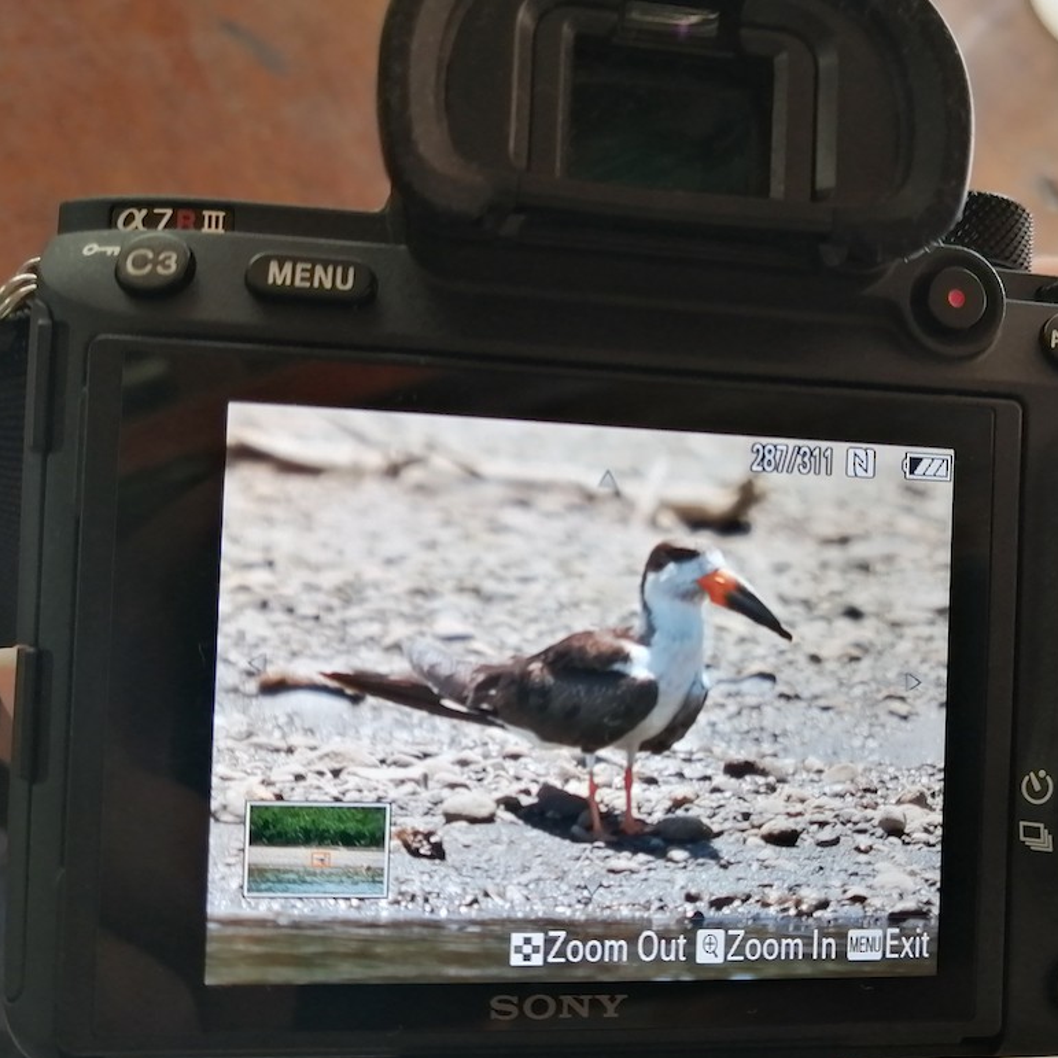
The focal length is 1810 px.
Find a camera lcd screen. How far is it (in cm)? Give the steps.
Location: (476, 802)
Opposite edges: (81, 689), (983, 689)
Size in pixels = 983 − 81 = 902 px
True size ≈ 7.4 cm
Depth = focal length × true size / size in pixels = 1810 × 7.4 / 902 = 14.8 cm
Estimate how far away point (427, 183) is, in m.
0.141
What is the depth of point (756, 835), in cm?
15.2
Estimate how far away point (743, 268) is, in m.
0.151
